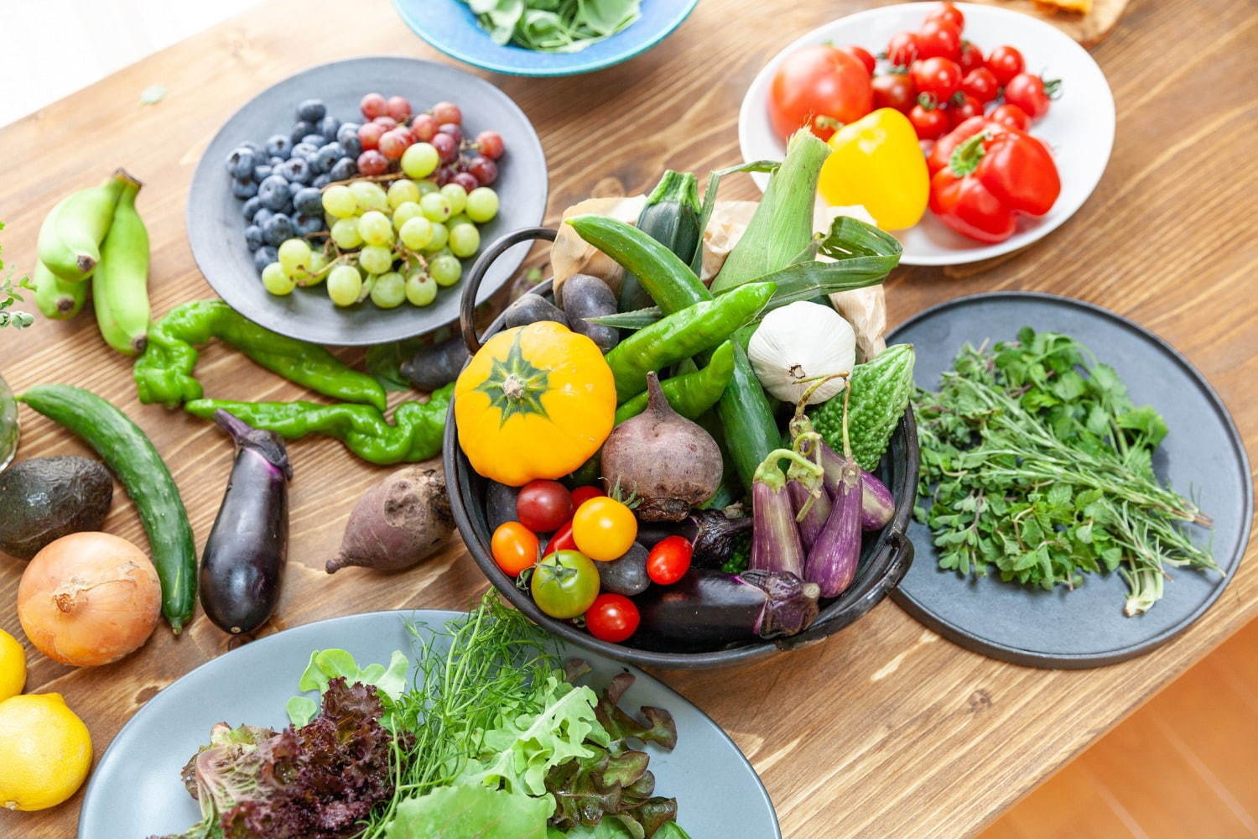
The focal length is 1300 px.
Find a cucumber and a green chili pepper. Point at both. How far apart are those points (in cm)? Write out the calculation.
Cucumber: pixel (136, 483), depth ≈ 84.1 cm
Green chili pepper: pixel (350, 423), depth ≈ 86.6 cm
Difference across the image ≈ 13.9 cm
Depth difference = 86.6 − 84.1 = 2.5 cm
Straight-line distance = √(difference across the image² + depth difference²) = √(13.9² + 2.5²) = 14.1 cm
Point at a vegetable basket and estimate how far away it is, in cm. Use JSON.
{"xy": [832, 612], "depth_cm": 71.1}
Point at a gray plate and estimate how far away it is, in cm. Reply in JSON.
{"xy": [344, 105], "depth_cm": 93.8}
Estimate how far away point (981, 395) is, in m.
0.85
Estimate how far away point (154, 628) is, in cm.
81.3
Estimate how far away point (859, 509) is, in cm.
72.1
